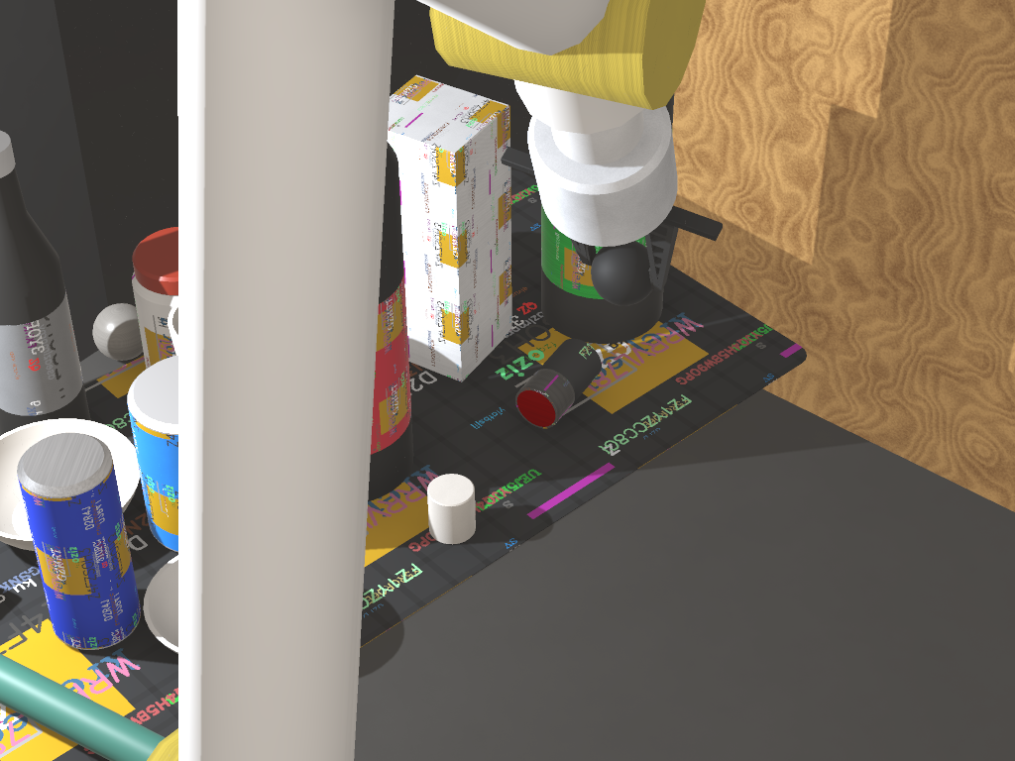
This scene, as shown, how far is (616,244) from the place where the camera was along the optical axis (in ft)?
3.503

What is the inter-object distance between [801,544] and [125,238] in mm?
1724

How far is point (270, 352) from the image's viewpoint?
2.294 ft

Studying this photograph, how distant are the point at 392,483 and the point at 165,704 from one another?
0.217m

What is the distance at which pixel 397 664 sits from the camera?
116.5 centimetres

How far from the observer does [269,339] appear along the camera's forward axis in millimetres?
697

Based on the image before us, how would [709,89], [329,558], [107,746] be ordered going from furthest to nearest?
[709,89] > [107,746] > [329,558]

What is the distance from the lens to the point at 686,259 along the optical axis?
173.2cm

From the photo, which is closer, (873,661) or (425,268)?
(873,661)

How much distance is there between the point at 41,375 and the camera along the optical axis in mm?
1257

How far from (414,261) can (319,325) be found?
2.024 ft

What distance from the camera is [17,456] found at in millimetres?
1274

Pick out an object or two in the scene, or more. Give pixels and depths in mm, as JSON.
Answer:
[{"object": "battery", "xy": [558, 383], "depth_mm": 1310}, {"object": "ball", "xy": [118, 332], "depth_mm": 1353}]

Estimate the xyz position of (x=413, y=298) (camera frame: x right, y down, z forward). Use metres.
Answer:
(-0.064, -0.056, 1.335)

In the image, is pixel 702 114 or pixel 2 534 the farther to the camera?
pixel 702 114

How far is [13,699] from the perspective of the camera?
1122 mm

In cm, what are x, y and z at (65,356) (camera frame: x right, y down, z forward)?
(-28.4, -1.6, 126.5)

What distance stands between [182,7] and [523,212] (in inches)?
33.92
